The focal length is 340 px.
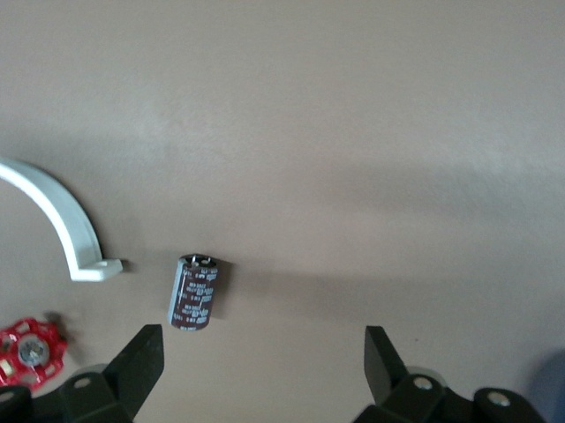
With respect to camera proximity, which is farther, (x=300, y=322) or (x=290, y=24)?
(x=300, y=322)

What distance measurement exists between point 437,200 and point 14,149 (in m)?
0.309

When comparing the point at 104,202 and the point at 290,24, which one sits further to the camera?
the point at 104,202

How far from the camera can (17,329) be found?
245 millimetres

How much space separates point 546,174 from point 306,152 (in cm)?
16.3

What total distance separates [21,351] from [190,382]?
120 mm

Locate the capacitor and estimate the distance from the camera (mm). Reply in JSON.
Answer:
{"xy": [195, 293], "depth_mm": 228}

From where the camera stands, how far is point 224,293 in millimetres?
258

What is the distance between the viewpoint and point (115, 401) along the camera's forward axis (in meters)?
0.090

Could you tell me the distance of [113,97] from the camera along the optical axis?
9.47 inches

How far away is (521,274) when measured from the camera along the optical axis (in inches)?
9.50

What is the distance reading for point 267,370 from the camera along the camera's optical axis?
266mm

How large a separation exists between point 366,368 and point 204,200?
0.158m

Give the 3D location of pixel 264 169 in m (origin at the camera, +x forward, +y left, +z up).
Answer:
(0.242, 0.015, 0.032)

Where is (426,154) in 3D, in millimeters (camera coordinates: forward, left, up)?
(233, -97, 41)

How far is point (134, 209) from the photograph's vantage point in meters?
0.252

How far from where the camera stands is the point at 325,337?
258mm
